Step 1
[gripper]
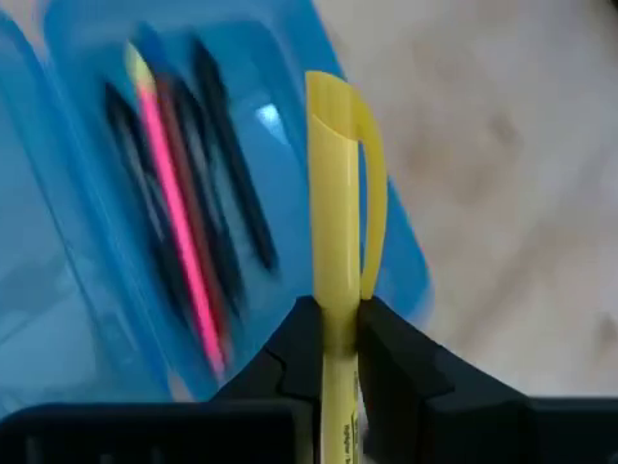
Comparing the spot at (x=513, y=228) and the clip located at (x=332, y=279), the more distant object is the spot at (x=513, y=228).
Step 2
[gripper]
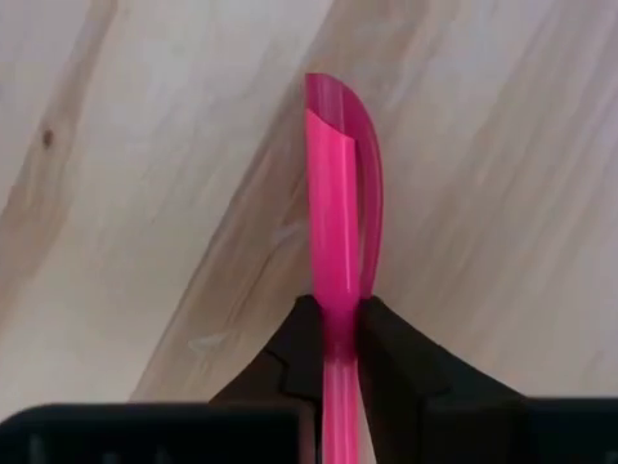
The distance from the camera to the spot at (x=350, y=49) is 9.1 centimeters.
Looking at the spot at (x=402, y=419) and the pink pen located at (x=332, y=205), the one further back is the pink pen located at (x=332, y=205).
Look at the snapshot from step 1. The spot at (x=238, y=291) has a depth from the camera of 23.5 centimeters.
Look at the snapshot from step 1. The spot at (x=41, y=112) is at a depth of 21.4 centimeters.
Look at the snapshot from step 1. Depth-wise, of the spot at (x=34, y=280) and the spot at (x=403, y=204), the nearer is the spot at (x=34, y=280).
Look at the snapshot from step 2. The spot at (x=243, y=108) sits 9.1 centimeters from the camera.
